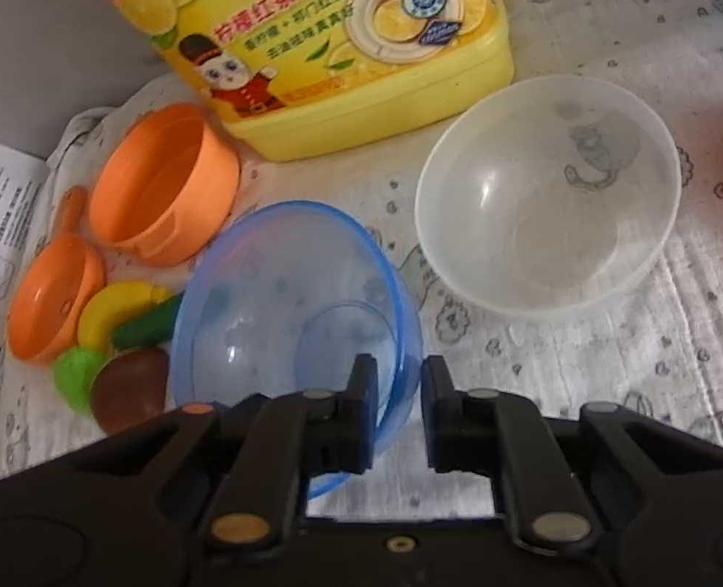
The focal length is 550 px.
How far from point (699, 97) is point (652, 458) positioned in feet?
0.589

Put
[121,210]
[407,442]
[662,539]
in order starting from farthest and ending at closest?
[121,210], [407,442], [662,539]

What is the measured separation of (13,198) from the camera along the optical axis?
469mm

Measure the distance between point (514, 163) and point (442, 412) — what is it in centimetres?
13.9

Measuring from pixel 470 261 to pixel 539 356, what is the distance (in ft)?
0.146

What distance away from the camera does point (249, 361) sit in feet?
0.615

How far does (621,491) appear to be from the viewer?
0.220 ft

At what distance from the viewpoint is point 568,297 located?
18.7 cm

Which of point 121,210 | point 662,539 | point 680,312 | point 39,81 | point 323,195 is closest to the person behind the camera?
point 662,539

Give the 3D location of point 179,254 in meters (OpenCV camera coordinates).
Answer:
(-0.094, -0.019, 0.272)

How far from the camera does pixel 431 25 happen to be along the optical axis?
194 mm

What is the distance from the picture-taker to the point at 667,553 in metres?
0.048

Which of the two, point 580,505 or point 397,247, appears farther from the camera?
point 397,247

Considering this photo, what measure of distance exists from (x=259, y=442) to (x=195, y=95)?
1.019 ft

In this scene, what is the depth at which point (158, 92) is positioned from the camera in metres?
0.357

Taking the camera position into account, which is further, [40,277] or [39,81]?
[39,81]

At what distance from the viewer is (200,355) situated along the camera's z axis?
18.3 centimetres

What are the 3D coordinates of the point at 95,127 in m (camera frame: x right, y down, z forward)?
(-0.230, -0.135, 0.411)

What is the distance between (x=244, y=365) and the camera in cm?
18.7

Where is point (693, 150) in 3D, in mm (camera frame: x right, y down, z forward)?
(129, -54, 179)

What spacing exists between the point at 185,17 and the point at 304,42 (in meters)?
0.050

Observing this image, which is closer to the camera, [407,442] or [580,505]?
[580,505]

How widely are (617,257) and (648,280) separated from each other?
0.048ft
